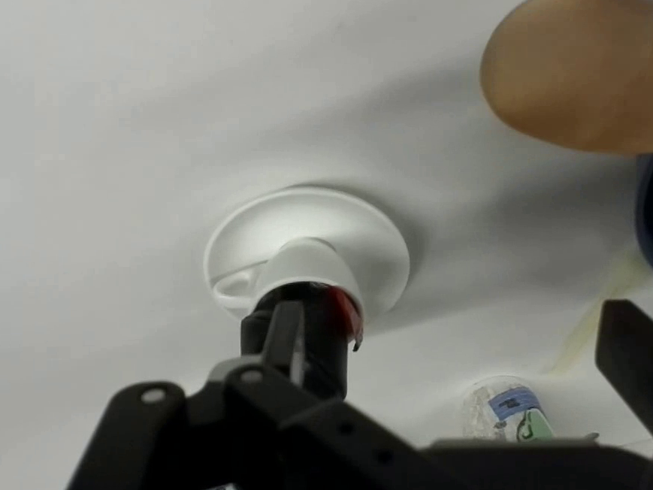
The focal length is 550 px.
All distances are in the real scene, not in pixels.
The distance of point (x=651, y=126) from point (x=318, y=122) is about 14.9 centimeters.
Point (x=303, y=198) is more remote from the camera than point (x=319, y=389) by 4.8 centimeters.
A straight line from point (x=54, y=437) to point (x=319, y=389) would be 32.0 centimeters long.
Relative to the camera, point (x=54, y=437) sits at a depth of 46.3 centimeters.
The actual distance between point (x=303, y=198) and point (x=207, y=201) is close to 5.6 centimeters.
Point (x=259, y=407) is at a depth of 10.5 centimeters.
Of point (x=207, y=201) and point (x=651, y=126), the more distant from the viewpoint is point (x=207, y=201).
